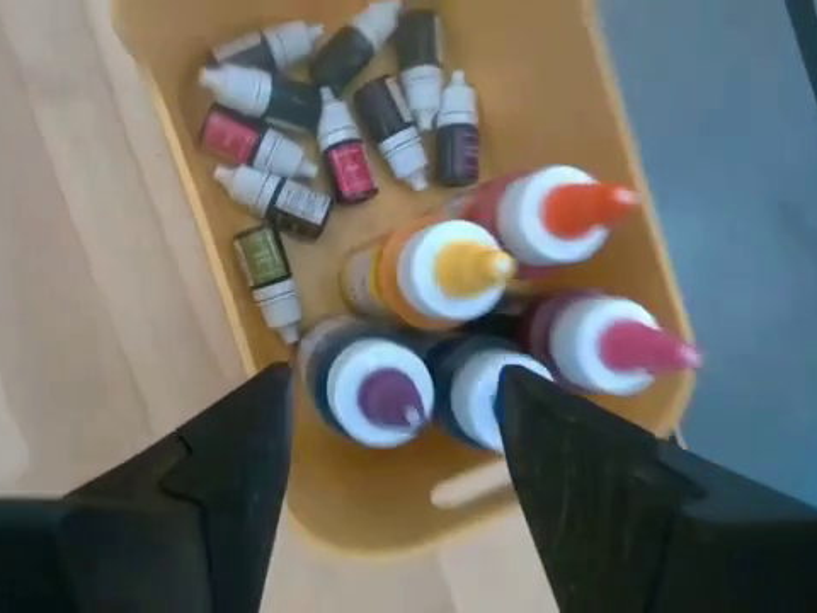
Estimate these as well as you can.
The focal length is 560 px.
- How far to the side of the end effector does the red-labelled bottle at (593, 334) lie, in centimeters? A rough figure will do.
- 6cm to the right
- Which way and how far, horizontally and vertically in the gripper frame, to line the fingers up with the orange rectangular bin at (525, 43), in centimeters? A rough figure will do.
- 6cm to the right / 7cm up
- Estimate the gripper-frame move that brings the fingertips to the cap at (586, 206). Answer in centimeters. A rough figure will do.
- 5cm to the right / 3cm up / 5cm forward
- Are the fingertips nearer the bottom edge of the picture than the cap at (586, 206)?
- yes
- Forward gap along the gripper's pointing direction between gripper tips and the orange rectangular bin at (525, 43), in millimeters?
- ~129mm
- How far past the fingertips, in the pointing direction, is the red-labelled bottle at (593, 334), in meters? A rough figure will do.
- ~0.05m
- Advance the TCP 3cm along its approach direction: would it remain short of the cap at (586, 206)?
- yes
